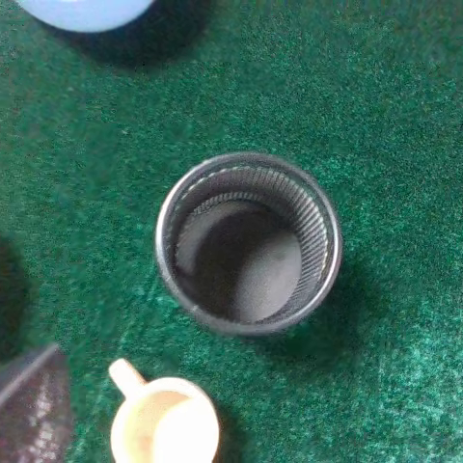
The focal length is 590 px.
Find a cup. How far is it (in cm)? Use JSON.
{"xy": [165, 422], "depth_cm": 35.7}
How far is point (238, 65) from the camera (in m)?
0.406
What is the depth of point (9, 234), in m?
0.367
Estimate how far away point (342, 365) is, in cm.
37.9
